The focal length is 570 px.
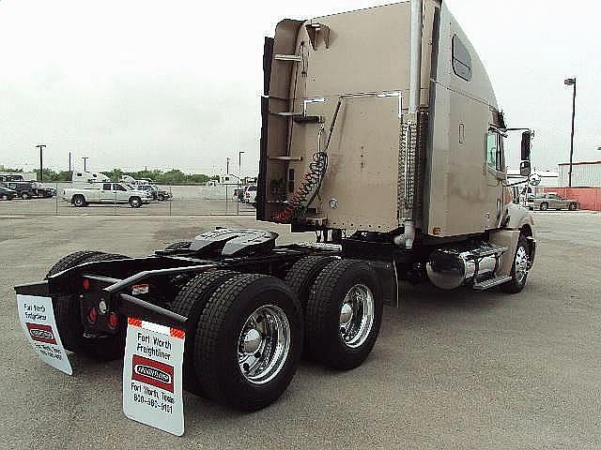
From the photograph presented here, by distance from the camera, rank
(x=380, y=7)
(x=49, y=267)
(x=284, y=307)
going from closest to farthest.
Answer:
(x=284, y=307)
(x=380, y=7)
(x=49, y=267)

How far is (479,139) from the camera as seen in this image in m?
7.63

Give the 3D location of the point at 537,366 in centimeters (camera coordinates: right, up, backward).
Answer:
(223, -133, -541)

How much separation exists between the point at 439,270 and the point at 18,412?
5.16m

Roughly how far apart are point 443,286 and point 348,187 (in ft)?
6.27

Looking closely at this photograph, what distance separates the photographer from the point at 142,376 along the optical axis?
3.82 meters

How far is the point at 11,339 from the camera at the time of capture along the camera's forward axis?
19.4ft

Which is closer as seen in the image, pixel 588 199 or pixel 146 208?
pixel 146 208

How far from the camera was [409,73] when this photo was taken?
6496 millimetres

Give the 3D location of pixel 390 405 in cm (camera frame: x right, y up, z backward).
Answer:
(68, -137, -436)

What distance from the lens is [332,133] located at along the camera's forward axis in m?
7.17

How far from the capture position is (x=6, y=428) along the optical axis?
12.6 ft

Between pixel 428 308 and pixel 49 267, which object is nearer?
pixel 428 308

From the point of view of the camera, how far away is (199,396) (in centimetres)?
418

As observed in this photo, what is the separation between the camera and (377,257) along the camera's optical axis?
6.89 meters

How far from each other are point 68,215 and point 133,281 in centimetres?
2799

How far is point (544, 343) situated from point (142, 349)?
4407 mm

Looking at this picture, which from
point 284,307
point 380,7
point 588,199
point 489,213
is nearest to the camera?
point 284,307

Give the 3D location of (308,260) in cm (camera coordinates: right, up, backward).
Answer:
(8, -33, -546)

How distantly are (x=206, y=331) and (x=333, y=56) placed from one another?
175 inches

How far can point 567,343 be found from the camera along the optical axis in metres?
6.24

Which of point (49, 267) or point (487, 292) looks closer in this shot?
point (487, 292)

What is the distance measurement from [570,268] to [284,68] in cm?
811
